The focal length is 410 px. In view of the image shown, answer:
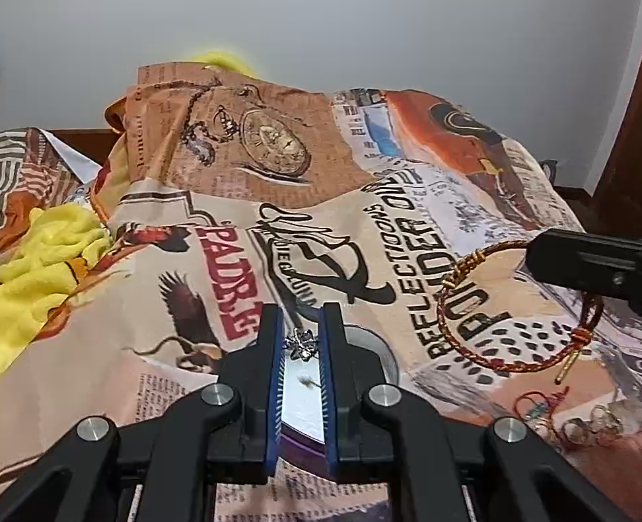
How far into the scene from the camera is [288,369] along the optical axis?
251 millimetres

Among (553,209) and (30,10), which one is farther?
(30,10)

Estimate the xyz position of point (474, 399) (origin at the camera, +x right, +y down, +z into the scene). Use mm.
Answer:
(95, 87, 229)

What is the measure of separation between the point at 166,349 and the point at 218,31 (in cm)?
130.3

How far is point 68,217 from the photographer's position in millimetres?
447

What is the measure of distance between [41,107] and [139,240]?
1.38m

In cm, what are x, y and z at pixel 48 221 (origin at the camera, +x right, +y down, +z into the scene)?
(-36.0, -4.4, 45.0)

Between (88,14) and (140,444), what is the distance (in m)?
1.51

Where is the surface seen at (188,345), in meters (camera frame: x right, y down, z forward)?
(-0.089, 0.059, 0.263)

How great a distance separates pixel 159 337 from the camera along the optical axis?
251 millimetres

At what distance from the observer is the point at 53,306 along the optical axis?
1.061 feet

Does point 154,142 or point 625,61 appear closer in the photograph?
point 154,142

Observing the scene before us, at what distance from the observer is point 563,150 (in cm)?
186.2

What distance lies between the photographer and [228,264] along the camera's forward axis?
33.2 centimetres

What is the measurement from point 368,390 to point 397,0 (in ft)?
5.06

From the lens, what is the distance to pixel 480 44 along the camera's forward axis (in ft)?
4.63

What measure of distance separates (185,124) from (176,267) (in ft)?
1.02

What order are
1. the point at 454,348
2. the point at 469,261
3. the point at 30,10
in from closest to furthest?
the point at 454,348 → the point at 469,261 → the point at 30,10

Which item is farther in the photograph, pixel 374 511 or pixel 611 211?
pixel 611 211

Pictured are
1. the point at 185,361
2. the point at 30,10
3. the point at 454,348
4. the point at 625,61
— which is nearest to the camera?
the point at 185,361

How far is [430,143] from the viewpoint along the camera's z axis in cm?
75.3

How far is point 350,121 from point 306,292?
570mm

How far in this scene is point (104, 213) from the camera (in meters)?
0.54
